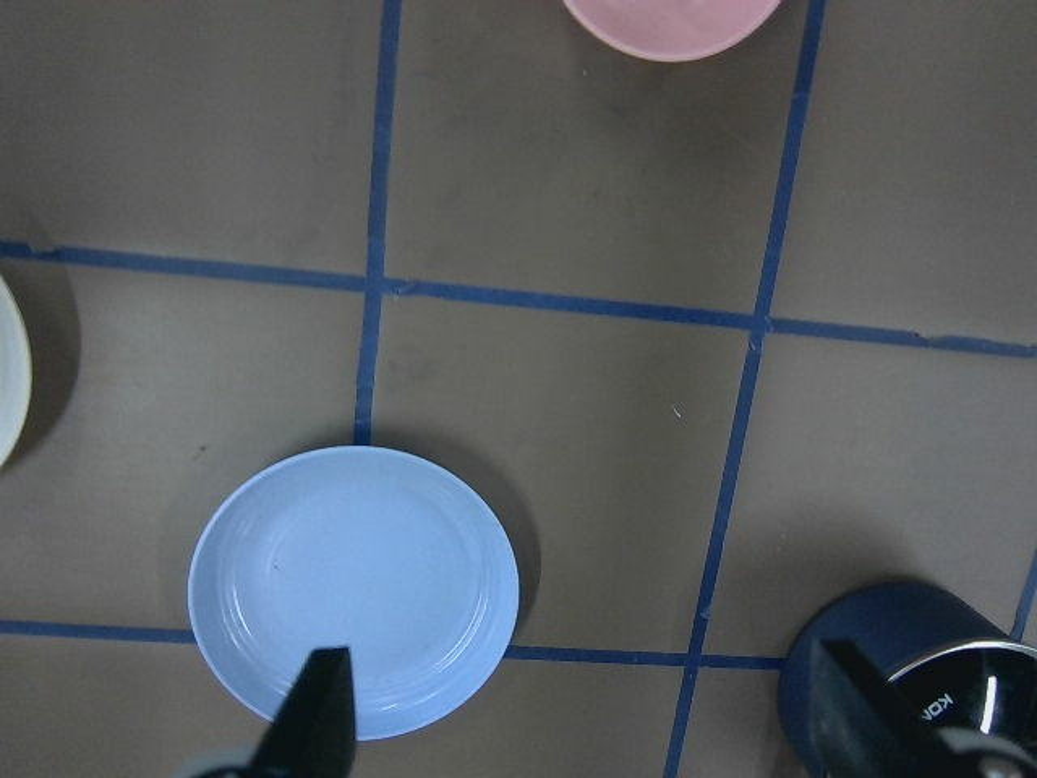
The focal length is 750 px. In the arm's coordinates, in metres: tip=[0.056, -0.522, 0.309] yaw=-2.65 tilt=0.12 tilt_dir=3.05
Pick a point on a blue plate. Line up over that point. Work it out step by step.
Blue plate: pixel (365, 550)
Going straight down, the gripper lands at: (491, 394)
Offset right in the picture ≈ -0.083 m
Offset up in the picture ≈ -0.098 m
Picture right, in the arm's axes = (cos(yaw), sin(yaw)) = (cos(-2.65), sin(-2.65)) = (-0.882, -0.472)
Picture up, in the arm's axes = (-sin(yaw), cos(yaw)) = (0.472, -0.882)
Move = offset right * picture right + offset up * picture up = -0.083 * (-0.882, -0.472) + (-0.098) * (0.472, -0.882) = (0.027, 0.126) m
New position = tip + move = (0.056, -0.522) + (0.027, 0.126) = (0.083, -0.396) m
Distance to move = sqrt(0.027^2 + 0.126^2) = 0.129 m
Lined up to begin with (within 0.02 m)? 0.129 >= 0.02, so no
